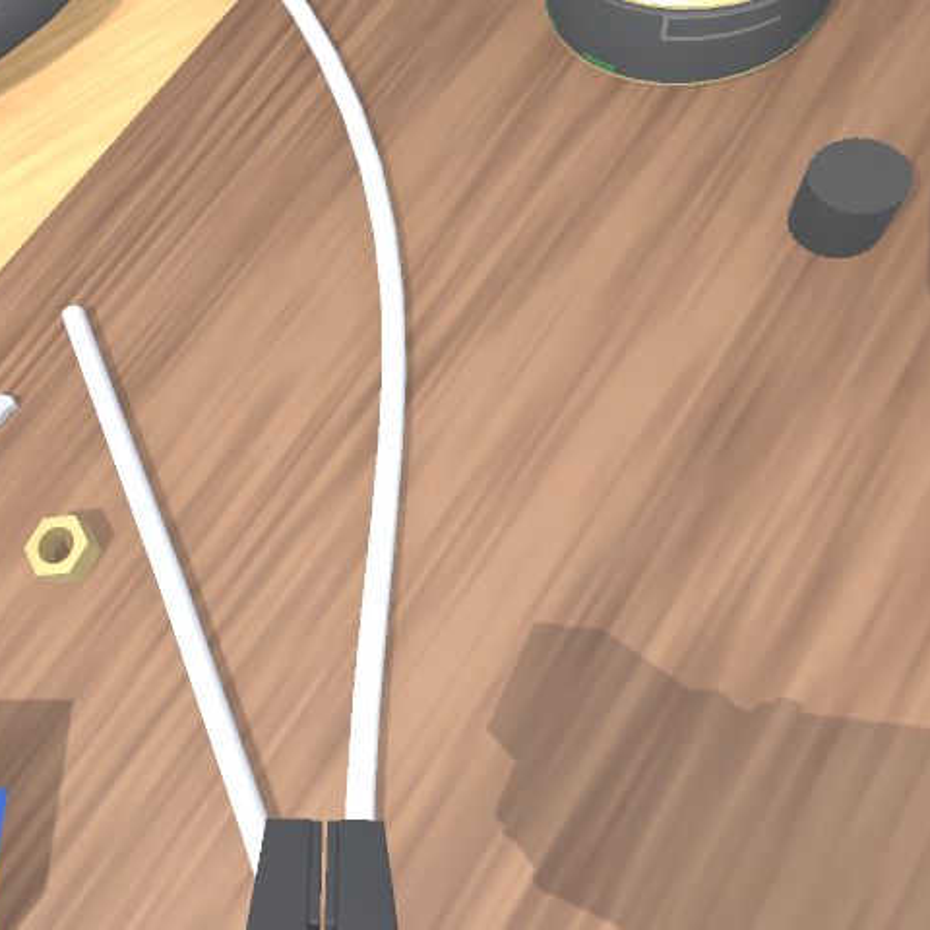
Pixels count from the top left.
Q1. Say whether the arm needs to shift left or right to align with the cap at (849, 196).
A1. right

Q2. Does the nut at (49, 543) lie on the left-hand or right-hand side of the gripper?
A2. left

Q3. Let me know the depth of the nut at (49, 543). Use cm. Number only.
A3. 23.2

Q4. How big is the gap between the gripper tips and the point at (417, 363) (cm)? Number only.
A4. 14.4

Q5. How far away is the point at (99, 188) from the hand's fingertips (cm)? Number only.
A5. 23.5

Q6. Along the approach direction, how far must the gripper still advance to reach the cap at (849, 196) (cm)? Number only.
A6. 13.2

